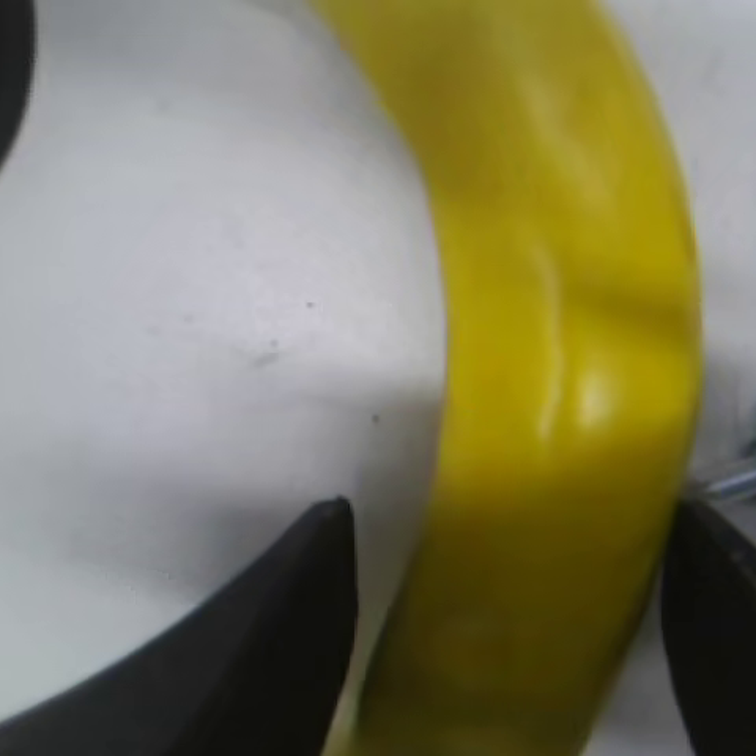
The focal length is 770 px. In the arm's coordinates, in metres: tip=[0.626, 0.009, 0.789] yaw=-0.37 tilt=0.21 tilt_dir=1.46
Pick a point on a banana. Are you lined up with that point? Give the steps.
Banana: at (556, 314)
Spot straight below the gripper: (509, 575)
Gap right in the picture ≈ 0.006 m
Gap up in the picture ≈ 0.043 m
Picture right, in the arm's axes = (cos(yaw), sin(yaw)) = (cos(-0.37), sin(-0.37)) = (0.932, -0.362)
Picture up, in the arm's axes = (-sin(yaw), cos(yaw)) = (0.362, 0.932)
Move = gap right × picture right + gap up × picture up = 0.006 × (0.932, -0.362) + 0.043 × (0.362, 0.932) = (0.021, 0.038) m
Goal = tip + move = (0.626, 0.009) + (0.021, 0.038) = (0.647, 0.047) m
Distance to move = √(0.021² + 0.038²) = 0.043 m
Lined up (within 0.02 m)? 0.043 ≥ 0.02, so no
